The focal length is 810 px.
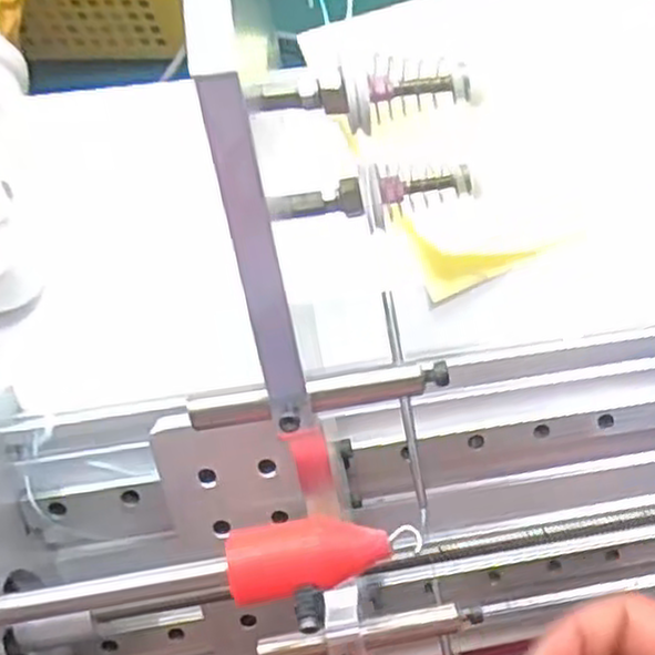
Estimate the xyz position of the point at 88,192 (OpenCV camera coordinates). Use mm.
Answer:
(-84, -46, 339)

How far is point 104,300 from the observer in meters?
0.339

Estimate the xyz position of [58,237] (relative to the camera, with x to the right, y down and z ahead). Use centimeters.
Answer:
(-9.4, -2.9, 33.3)

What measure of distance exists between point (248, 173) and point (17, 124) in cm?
17.4

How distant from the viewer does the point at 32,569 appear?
305mm

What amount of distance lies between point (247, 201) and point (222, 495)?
123 millimetres

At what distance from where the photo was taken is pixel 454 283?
0.309m

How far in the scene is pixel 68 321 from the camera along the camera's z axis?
0.335 m

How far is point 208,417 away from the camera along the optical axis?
0.740 feet

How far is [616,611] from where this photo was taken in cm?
26.3

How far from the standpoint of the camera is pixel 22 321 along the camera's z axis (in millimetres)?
329

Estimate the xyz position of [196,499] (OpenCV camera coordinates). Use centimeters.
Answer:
(-4.3, 6.0, 28.7)

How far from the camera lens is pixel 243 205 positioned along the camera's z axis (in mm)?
203

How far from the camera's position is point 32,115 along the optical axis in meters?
0.345
